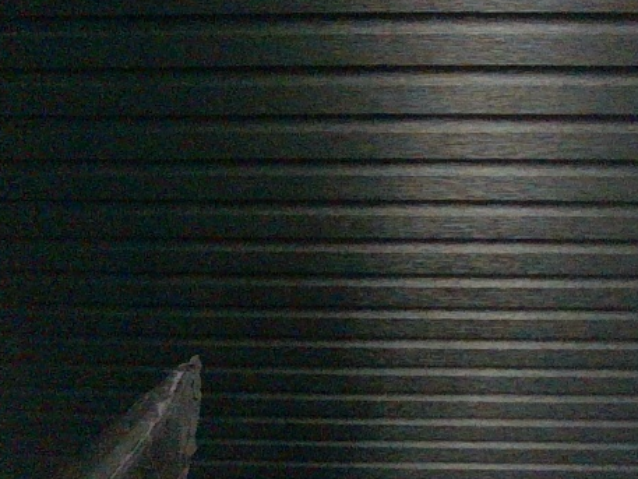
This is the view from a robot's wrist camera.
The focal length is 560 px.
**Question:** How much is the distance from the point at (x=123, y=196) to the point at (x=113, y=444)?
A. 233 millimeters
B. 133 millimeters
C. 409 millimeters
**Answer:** A. 233 millimeters

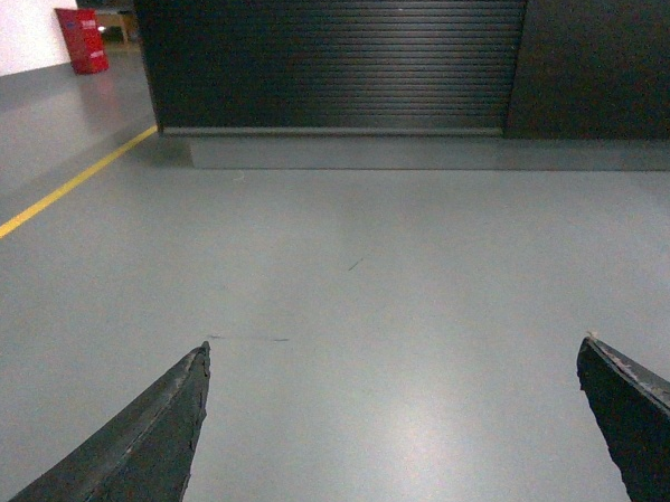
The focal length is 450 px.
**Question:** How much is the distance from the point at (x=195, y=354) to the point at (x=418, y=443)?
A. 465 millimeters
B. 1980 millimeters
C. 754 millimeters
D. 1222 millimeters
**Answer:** C. 754 millimeters

